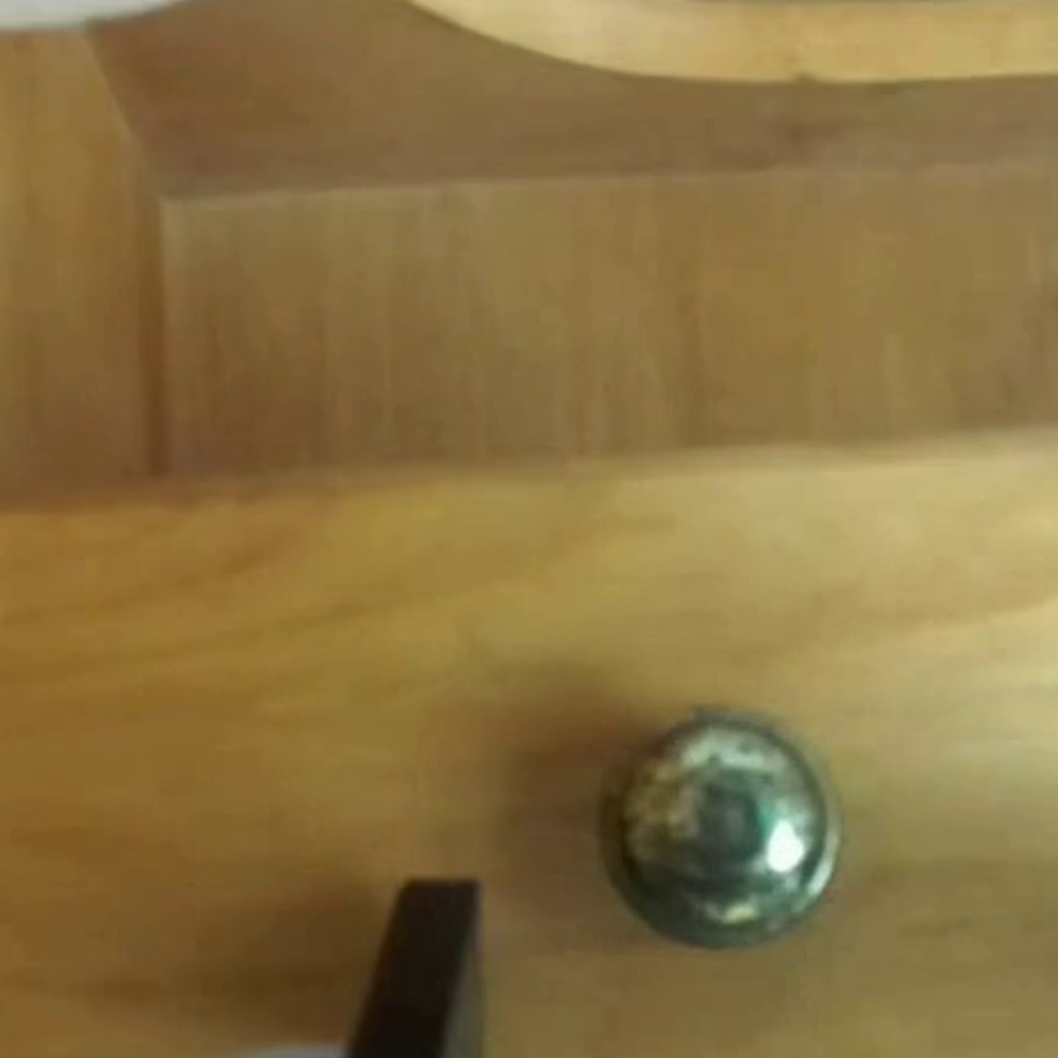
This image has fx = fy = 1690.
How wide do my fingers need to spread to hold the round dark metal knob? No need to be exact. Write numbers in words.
Two centimetres.
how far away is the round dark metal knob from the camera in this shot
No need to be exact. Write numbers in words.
Sixteen centimetres.
